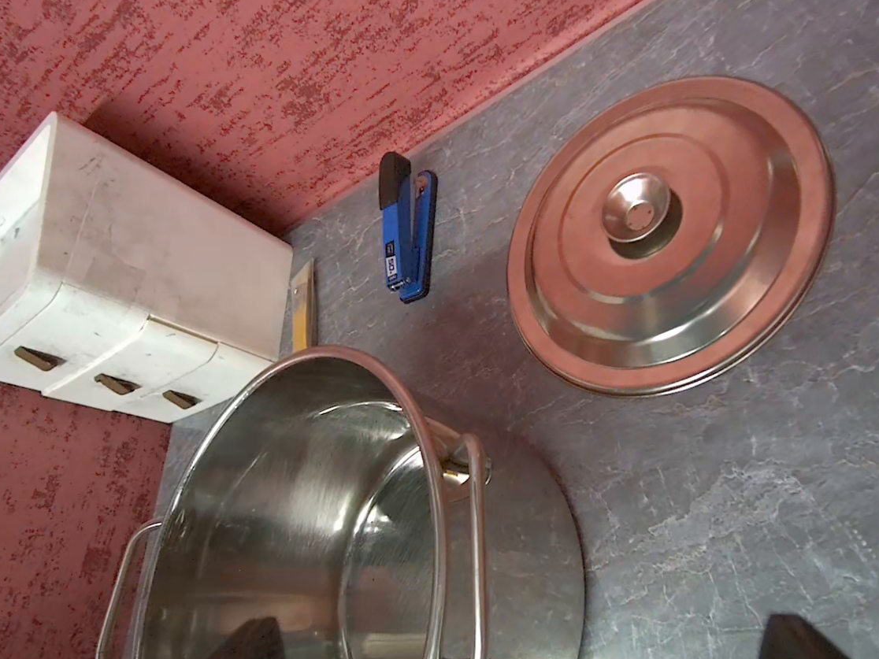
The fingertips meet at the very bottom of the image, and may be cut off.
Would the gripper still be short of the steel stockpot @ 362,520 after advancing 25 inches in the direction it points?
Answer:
No
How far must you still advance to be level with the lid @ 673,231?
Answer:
13 inches
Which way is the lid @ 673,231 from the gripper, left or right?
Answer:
Right
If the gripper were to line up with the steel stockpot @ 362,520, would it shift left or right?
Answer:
Left
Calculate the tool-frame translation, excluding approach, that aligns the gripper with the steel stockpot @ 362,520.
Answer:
Left by 6 inches; down by 10 inches
